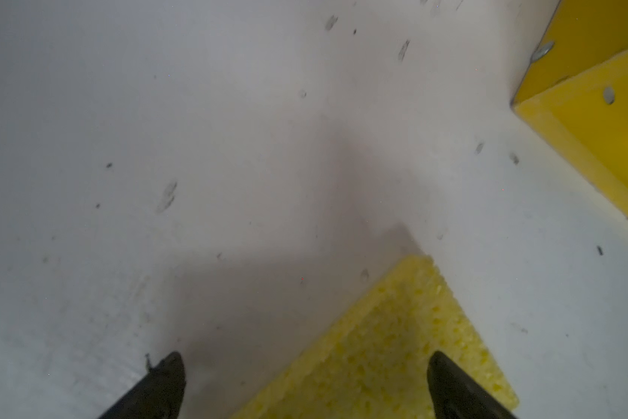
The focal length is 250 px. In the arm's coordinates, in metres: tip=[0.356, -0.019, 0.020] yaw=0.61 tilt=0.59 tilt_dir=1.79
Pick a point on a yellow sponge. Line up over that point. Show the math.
Yellow sponge: at (349, 397)
Spot straight below the gripper: (297, 355)
Gap right in the picture: about 0.017 m
Gap up in the picture: about -0.012 m
Picture right, in the arm's axes = (cos(yaw), sin(yaw)) = (cos(0.61), sin(0.61)) = (0.820, 0.573)
Picture up, in the arm's axes = (-sin(yaw), cos(yaw)) = (-0.573, 0.820)
Move = gap right * picture right + gap up * picture up = 0.017 * (0.820, 0.573) + (-0.012) * (-0.573, 0.820) = (0.021, 0.000) m
New position = tip + move = (0.356, -0.019) + (0.021, 0.000) = (0.377, -0.019) m
Length of the move = sqrt(0.021^2 + 0.000^2) = 0.021 m
Lined up before the move (within 0.02 m)? 0.021 >= 0.02, so no
